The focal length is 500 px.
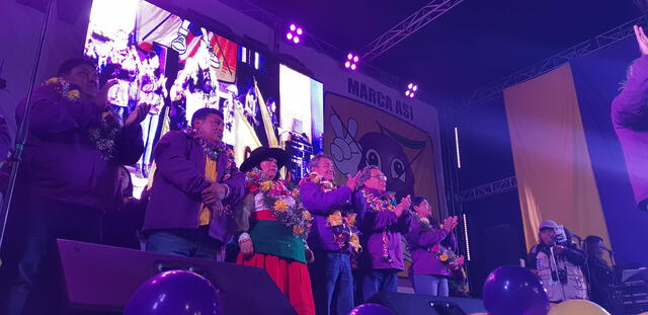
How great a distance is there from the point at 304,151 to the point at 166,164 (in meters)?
3.13

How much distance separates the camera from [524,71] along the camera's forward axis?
8.51 metres

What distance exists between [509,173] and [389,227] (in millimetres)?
5202

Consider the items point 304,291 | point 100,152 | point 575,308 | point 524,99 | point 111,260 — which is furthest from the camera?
point 524,99

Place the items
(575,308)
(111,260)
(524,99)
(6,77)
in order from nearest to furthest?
(111,260), (575,308), (6,77), (524,99)

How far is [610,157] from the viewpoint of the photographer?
7.14 meters

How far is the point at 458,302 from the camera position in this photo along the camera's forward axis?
10.1 feet

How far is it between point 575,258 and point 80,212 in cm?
554

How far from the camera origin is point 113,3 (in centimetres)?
457

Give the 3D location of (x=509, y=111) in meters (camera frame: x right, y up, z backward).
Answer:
(3.15, 0.77, -8.41)

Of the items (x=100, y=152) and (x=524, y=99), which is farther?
(x=524, y=99)

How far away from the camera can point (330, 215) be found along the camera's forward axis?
12.7ft

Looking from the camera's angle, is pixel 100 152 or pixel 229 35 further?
pixel 229 35

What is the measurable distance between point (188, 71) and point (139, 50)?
0.51 meters

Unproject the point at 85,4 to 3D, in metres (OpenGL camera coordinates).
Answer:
(-2.07, 1.33, -4.32)

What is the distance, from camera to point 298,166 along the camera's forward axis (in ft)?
18.6

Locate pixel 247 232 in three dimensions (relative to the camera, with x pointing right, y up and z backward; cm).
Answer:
(-49, -48, -315)

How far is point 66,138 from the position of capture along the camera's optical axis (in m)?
2.38

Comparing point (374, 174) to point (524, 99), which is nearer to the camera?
point (374, 174)

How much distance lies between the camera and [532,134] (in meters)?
8.00

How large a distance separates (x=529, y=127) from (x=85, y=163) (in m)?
7.27

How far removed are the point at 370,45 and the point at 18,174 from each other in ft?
20.7

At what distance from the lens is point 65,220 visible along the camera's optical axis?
2.19 metres
